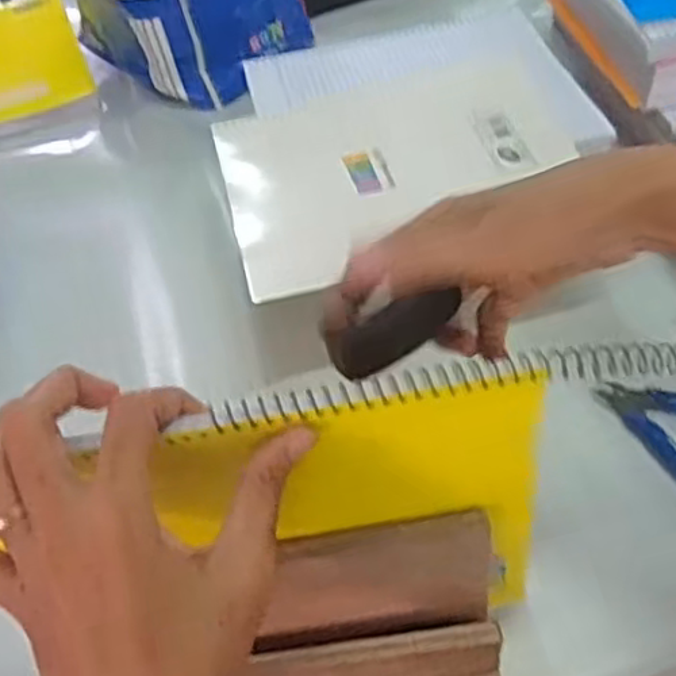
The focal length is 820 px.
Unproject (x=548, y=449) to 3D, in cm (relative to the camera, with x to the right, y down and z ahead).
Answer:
(13.2, 7.0, 51.6)

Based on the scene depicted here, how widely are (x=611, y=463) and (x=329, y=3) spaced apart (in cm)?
61.7

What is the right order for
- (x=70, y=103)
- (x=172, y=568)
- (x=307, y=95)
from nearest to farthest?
(x=172, y=568), (x=307, y=95), (x=70, y=103)

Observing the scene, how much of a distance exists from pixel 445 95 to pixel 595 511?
325mm

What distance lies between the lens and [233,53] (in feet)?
2.466

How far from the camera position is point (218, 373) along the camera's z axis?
1.839 ft

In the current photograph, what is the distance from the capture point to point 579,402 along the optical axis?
0.531 m

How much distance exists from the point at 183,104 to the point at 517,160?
0.353 meters

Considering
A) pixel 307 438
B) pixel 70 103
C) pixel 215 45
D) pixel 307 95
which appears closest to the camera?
pixel 307 438

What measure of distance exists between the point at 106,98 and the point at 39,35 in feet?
0.416

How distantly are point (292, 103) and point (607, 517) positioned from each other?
0.393m

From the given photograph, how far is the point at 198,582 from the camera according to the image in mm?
289

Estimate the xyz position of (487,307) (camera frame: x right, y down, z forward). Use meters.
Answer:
(0.073, -0.015, 0.397)

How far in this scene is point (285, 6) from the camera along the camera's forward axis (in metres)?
0.779

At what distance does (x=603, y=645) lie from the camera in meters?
0.456

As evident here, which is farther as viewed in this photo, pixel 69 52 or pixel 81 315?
pixel 69 52

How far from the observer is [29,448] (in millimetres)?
289

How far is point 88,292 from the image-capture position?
0.639 m

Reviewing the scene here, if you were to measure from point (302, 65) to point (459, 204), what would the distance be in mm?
373

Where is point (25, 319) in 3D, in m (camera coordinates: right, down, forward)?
(-0.234, -0.014, 0.622)

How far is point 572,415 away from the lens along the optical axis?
20.68 inches

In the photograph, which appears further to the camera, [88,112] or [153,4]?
[88,112]

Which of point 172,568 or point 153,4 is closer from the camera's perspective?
point 172,568
